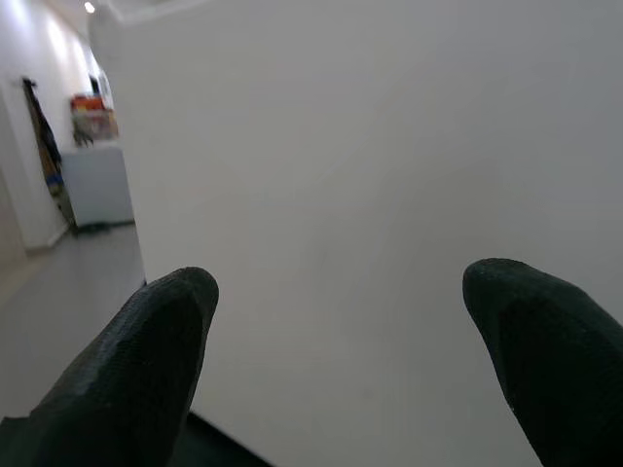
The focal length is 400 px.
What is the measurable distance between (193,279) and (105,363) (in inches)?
1.21

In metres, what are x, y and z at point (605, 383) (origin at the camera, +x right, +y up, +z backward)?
(0.044, -0.023, -0.061)

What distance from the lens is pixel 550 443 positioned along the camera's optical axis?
0.231 ft

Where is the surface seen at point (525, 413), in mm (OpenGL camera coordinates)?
(41, -36, -78)

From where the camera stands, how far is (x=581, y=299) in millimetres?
73

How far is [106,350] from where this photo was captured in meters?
0.06

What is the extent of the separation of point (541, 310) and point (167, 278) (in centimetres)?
7.6

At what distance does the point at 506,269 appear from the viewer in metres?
0.09

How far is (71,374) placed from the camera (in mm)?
60

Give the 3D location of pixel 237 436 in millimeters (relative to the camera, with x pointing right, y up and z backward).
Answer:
(-76, -190, -365)

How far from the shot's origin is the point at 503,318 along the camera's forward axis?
3.28 inches

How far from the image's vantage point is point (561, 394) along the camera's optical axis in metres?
0.07

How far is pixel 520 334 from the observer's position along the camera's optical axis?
77mm

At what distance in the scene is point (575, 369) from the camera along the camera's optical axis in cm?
6.4
